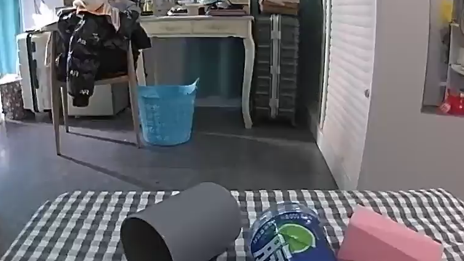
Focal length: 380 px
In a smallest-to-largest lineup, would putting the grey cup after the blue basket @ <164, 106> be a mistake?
Yes
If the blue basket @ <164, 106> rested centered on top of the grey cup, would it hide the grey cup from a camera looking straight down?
Yes
